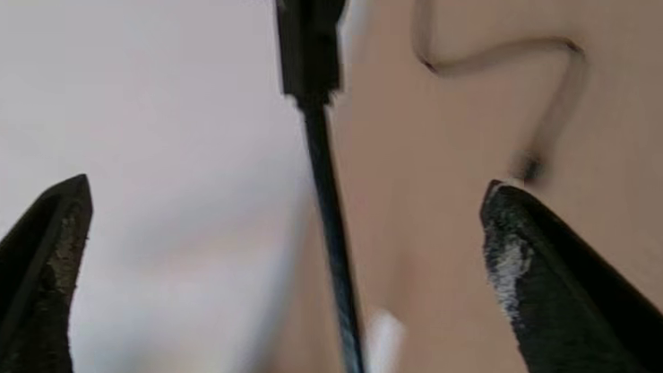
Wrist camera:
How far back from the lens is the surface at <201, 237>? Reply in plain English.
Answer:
The depth of the surface at <201, 237> is 44.6cm.
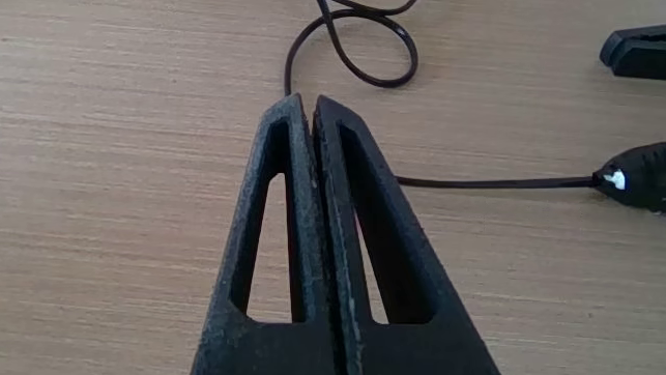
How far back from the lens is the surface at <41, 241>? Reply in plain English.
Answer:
The depth of the surface at <41, 241> is 28.8cm.
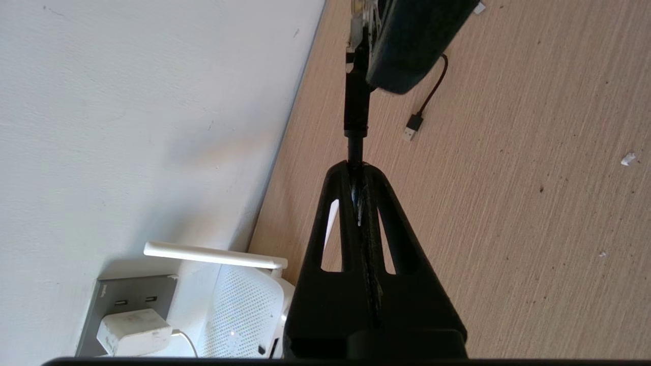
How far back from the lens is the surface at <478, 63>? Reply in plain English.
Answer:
The depth of the surface at <478, 63> is 39.4cm.
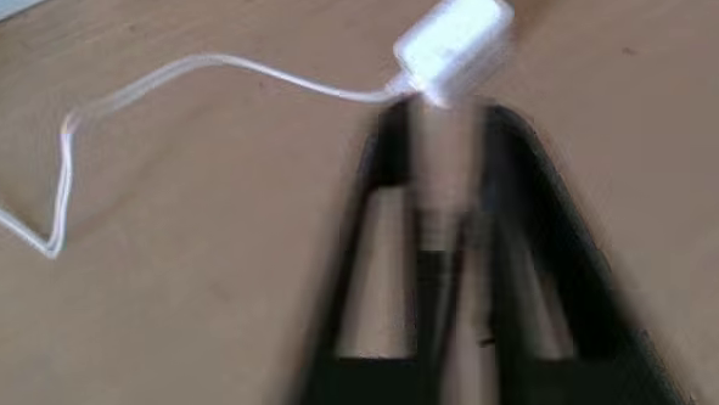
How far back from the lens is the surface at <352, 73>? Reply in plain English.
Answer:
The depth of the surface at <352, 73> is 46.5cm.
